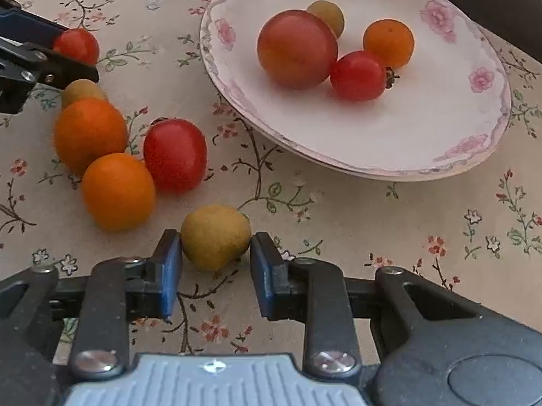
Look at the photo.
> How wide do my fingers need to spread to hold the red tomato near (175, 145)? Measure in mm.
28
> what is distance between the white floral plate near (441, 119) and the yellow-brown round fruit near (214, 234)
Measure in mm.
152
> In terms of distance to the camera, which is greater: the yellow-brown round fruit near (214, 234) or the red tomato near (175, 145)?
red tomato
